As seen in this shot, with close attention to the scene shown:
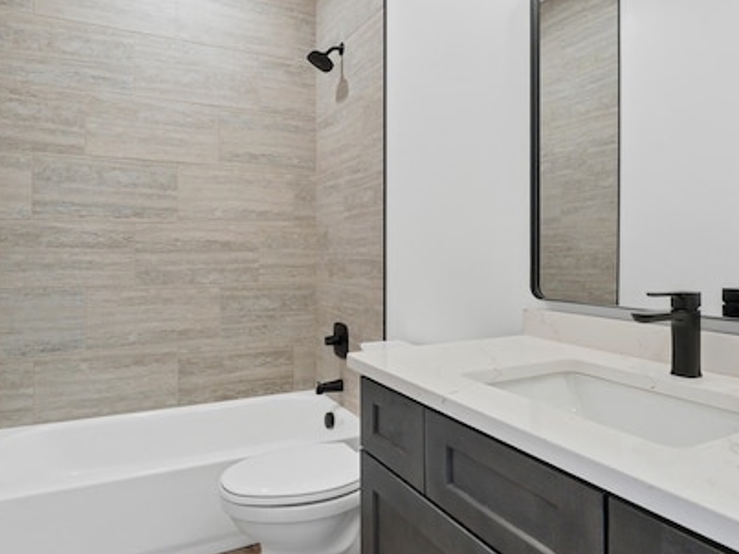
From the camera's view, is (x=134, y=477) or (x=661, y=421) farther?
(x=134, y=477)

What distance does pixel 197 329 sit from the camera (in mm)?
2635

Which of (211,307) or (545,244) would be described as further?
(211,307)

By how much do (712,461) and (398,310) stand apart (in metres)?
1.52

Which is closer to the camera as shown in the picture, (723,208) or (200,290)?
(723,208)

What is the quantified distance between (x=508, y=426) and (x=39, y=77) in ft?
8.16

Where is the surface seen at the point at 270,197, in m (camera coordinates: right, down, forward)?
(-0.52, -0.42, 2.78)

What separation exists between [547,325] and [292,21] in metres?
2.23

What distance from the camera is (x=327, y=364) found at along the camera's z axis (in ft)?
9.05

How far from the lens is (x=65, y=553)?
72.6 inches

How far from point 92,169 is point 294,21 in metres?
1.30

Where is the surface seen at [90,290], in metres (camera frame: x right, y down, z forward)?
(-1.27, 0.06, 2.43)

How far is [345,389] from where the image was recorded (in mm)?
2550

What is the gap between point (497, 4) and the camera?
158 centimetres

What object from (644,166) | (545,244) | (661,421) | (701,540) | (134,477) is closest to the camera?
(701,540)

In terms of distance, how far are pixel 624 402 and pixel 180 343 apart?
2.08 metres

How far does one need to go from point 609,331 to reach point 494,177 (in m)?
0.59

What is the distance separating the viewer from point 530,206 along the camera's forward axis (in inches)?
59.2

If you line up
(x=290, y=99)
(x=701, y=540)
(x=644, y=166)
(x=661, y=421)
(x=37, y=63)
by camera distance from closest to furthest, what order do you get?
(x=701, y=540)
(x=661, y=421)
(x=644, y=166)
(x=37, y=63)
(x=290, y=99)

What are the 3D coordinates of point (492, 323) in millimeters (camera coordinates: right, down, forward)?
(378, 141, 1643)

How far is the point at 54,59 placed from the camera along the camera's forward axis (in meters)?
2.32

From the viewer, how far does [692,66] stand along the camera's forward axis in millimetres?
1106

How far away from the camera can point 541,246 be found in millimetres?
1470
